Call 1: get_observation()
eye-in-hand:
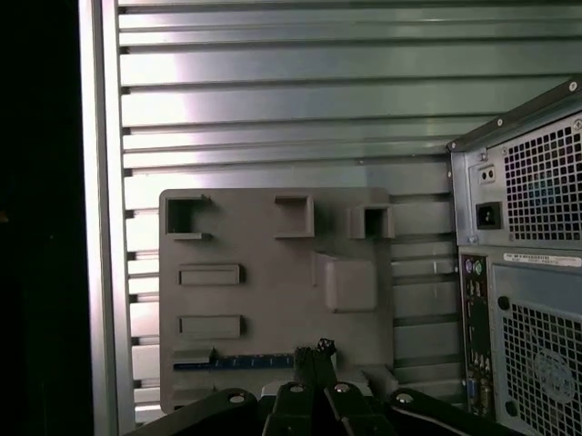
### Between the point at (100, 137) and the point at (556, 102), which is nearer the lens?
The point at (556, 102).

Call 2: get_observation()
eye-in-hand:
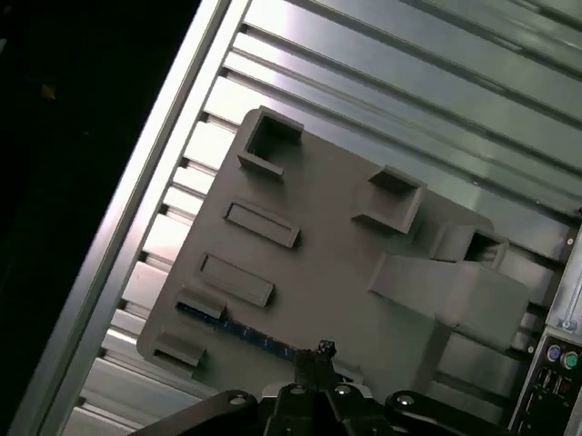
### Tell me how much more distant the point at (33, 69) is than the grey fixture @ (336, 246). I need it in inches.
Around 30.4in.

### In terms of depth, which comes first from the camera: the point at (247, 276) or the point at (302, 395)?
The point at (302, 395).

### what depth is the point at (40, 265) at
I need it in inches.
Around 39.9in.

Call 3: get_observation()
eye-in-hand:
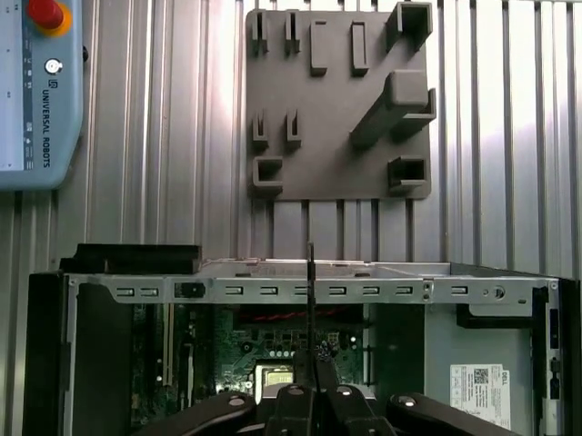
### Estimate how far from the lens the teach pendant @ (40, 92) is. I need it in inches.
Around 14.2in.

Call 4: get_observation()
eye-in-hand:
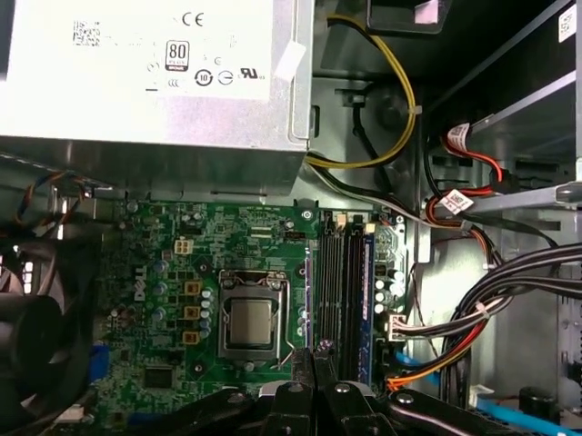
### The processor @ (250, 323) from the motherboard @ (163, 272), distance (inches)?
Around 3.0in.

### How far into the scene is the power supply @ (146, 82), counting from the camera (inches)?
Around 5.3in.

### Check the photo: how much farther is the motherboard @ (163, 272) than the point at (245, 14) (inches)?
Around 5.2in.

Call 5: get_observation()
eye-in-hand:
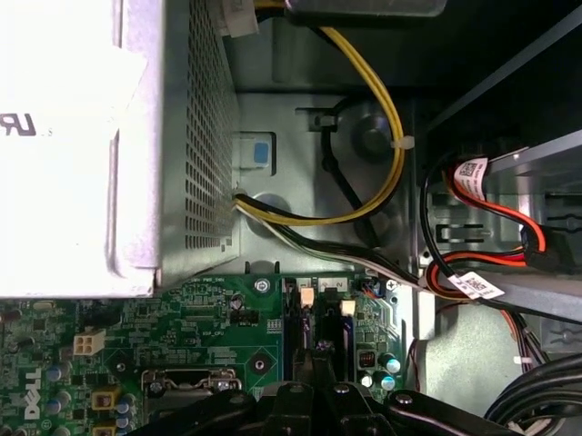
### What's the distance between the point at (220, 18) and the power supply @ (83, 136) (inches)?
Around 3.4in.

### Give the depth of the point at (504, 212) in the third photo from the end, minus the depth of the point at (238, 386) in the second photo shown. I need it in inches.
5.7in.

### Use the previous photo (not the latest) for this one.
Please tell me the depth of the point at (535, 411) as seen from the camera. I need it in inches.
Around 10.3in.

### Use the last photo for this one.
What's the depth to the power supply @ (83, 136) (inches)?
Around 2.4in.

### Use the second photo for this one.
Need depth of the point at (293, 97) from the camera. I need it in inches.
Around 11.3in.

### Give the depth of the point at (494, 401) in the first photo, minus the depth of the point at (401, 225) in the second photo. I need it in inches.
2.1in.

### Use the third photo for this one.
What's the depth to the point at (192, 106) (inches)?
Around 15.9in.

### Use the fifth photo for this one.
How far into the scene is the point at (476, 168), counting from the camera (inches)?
Around 5.9in.

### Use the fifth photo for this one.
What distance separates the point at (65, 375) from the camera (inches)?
Around 7.6in.

